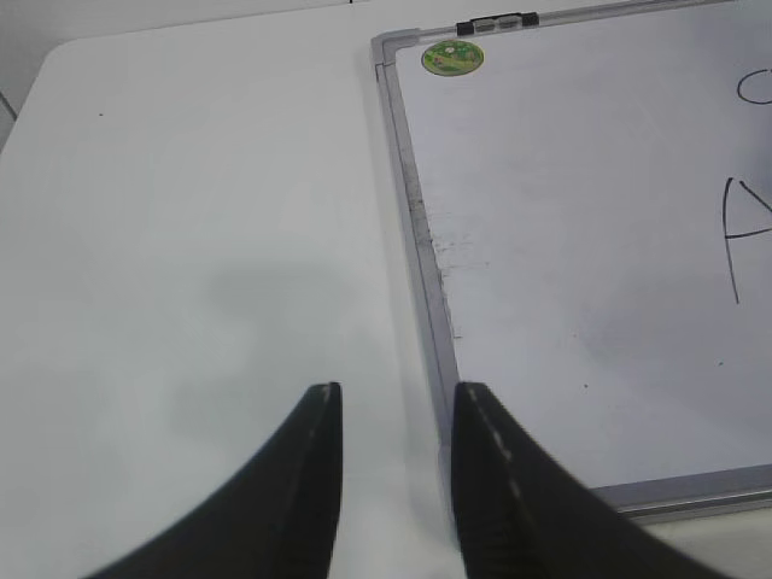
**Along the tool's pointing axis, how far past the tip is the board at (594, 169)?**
334 mm

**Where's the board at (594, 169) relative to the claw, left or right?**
right

